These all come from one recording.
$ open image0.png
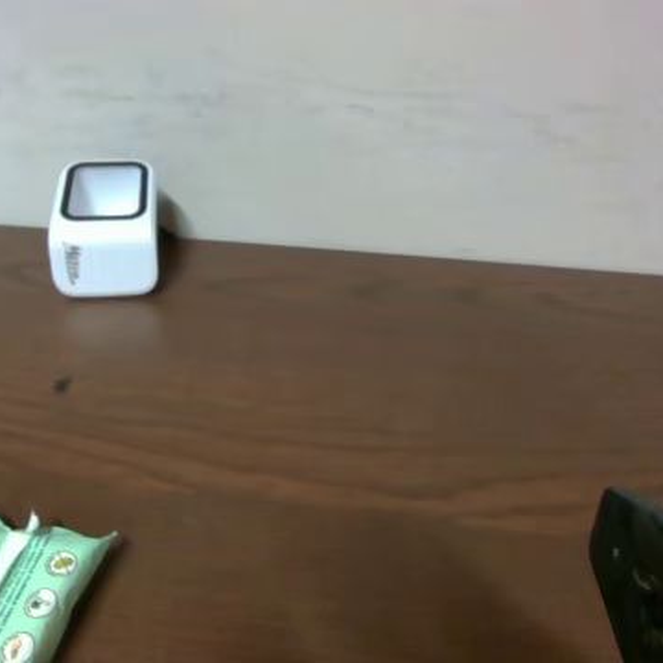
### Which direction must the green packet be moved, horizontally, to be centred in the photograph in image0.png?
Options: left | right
right

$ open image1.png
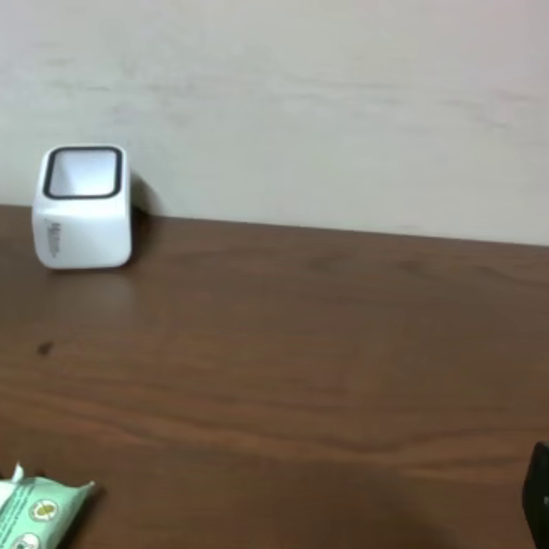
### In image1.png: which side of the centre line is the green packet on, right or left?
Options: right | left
left

